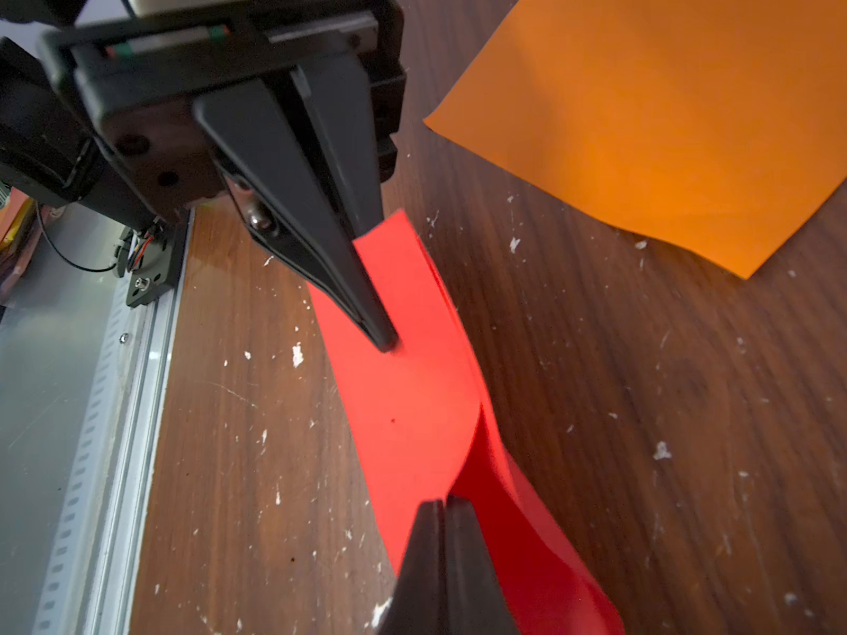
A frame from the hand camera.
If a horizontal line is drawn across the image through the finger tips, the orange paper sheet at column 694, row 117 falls above it.
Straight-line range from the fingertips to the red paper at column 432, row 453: 1.6 cm.
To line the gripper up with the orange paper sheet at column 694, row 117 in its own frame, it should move 10.9 cm to the right and 9.2 cm up.
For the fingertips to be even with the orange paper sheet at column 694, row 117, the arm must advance 10.5 cm.
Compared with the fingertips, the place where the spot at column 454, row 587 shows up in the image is lower.
